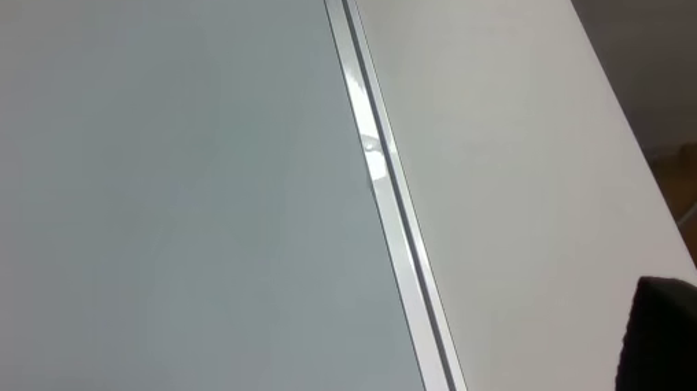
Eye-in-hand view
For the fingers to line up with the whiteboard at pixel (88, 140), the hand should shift 8.6 cm to the left.
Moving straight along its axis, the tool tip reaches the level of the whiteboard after 32.5 cm.
